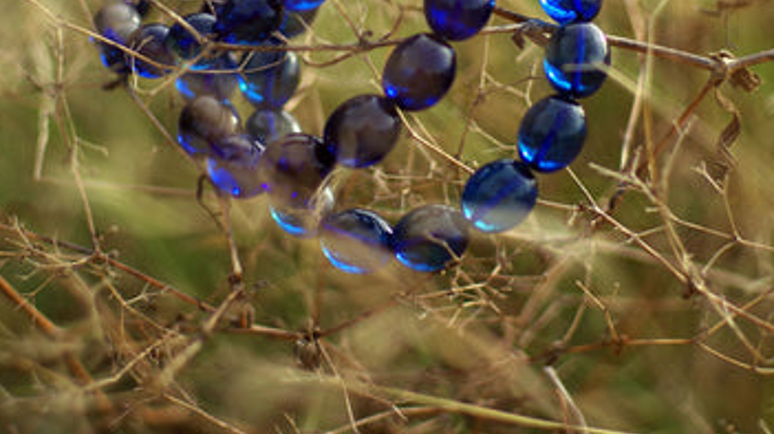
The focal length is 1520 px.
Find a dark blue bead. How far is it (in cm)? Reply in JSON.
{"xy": [362, 131], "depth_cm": 22.6}
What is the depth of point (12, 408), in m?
0.291
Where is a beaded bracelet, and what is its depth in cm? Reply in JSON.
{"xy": [413, 69], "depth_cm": 22.4}
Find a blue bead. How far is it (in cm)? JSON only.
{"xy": [431, 239], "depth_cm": 23.1}
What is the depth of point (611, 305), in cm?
28.9
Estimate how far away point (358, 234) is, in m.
0.234
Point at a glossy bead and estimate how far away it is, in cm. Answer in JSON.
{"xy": [499, 197], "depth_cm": 22.6}
